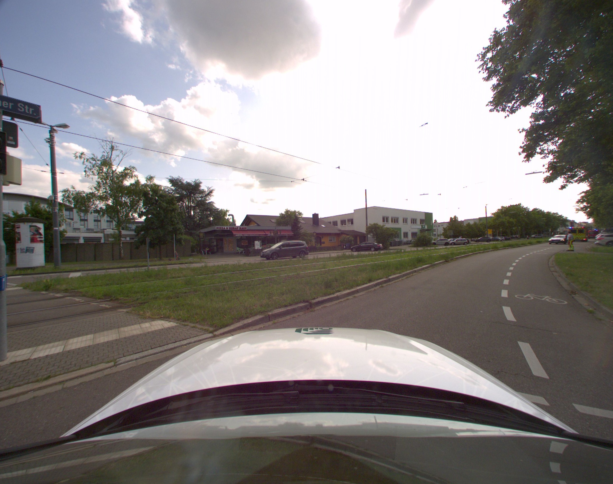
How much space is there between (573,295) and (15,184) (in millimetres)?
11596

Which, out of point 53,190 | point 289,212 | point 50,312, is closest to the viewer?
point 50,312

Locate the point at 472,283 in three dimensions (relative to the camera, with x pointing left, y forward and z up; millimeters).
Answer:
(-5218, 7389, -1369)

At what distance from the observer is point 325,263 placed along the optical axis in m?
15.6

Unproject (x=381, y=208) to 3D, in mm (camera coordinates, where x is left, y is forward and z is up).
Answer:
(-16845, 54698, 7637)

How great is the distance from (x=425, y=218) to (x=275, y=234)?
52.7 metres

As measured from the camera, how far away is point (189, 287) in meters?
7.81

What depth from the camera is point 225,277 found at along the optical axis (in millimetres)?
10200

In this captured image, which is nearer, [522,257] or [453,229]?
[522,257]

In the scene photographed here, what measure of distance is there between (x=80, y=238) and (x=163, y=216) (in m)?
29.9

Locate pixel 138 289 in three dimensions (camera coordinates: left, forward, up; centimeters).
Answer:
(601, 799, -166)

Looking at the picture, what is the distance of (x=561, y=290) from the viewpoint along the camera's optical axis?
6399mm

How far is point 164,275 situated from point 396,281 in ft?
34.0

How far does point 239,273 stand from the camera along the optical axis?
12.1 m

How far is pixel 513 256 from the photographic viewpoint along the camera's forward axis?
16114 millimetres

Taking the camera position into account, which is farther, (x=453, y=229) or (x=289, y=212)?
(x=453, y=229)

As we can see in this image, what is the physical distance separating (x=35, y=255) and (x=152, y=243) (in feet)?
28.4

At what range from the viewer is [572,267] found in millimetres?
9586

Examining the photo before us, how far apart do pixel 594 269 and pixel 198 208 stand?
5923cm

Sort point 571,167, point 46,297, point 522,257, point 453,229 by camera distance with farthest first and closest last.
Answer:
point 453,229
point 522,257
point 571,167
point 46,297

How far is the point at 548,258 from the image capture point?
45.5 feet

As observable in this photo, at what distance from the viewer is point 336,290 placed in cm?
638

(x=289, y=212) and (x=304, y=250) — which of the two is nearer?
(x=304, y=250)
